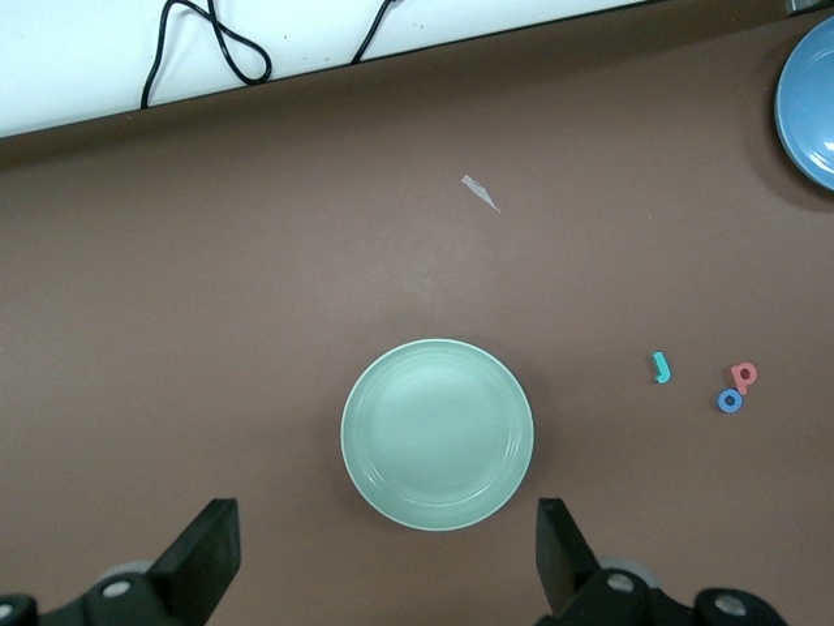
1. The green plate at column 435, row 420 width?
Something like 19.7 cm.
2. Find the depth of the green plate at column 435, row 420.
The green plate at column 435, row 420 sits about 54.0 cm away.
